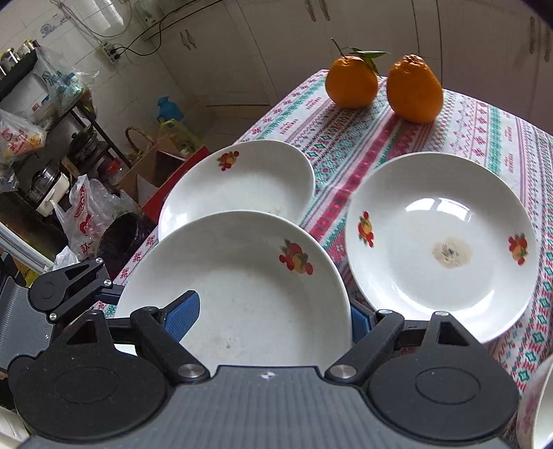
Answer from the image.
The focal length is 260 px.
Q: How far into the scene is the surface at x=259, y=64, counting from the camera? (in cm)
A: 111.3 cm
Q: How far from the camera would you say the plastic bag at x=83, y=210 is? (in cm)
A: 96.2 cm
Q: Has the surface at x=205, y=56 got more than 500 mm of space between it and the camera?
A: yes
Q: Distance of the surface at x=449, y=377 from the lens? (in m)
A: 0.046 m
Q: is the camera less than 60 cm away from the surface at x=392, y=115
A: yes
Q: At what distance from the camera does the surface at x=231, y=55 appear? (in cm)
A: 113.4 cm
